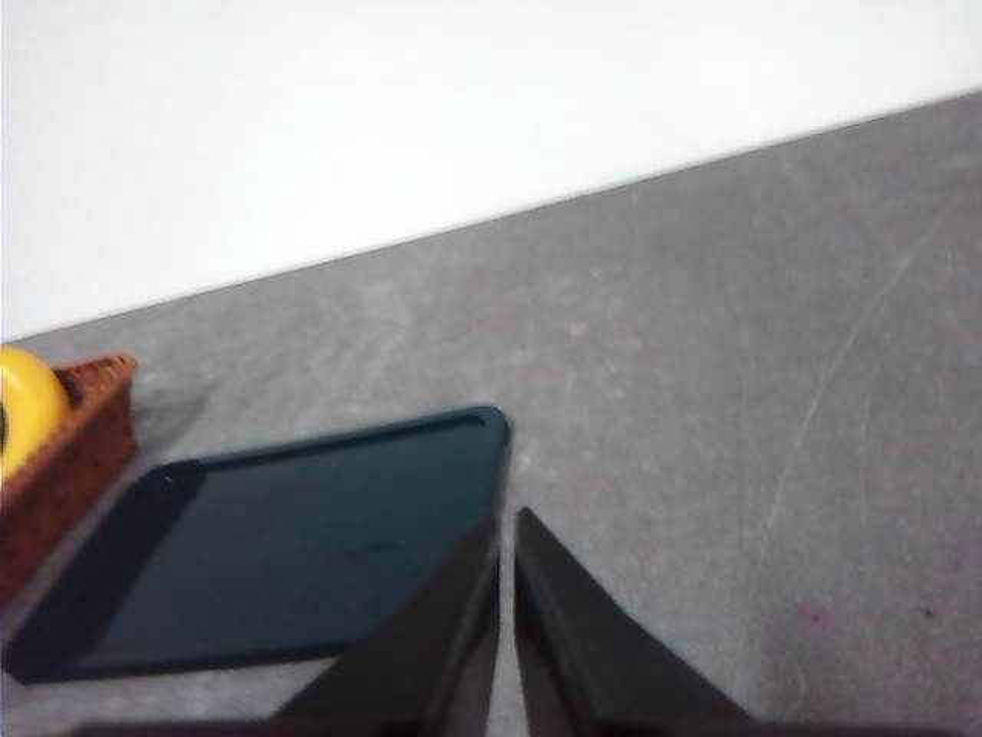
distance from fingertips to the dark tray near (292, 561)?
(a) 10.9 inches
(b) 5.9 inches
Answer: a
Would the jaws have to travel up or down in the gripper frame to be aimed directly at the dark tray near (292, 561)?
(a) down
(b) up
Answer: a
